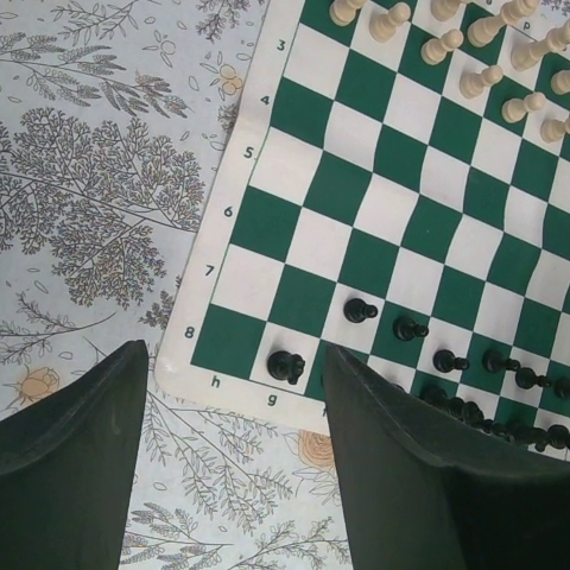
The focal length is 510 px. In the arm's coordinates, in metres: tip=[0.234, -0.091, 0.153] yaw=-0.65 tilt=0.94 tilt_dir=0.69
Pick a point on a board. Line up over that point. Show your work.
Board: at (394, 201)
Going straight down, the gripper lands at: (162, 330)
Offset right in the picture ≈ 0.150 m
Offset up in the picture ≈ 0.083 m
Picture right, in the arm's axes = (cos(yaw), sin(yaw)) = (cos(-0.65), sin(-0.65)) = (0.796, -0.605)
Picture up, in the arm's axes = (-sin(yaw), cos(yaw)) = (0.605, 0.796)
Move = offset right × picture right + offset up × picture up = 0.150 × (0.796, -0.605) + 0.083 × (0.605, 0.796) = (0.170, -0.025) m
Target = tip + move = (0.234, -0.091) + (0.170, -0.025) = (0.404, -0.116) m
Length of the move = √(0.170² + (-0.025)²) = 0.172 m
Lined up already (within 0.02 m)? 0.172 ≥ 0.02, so no
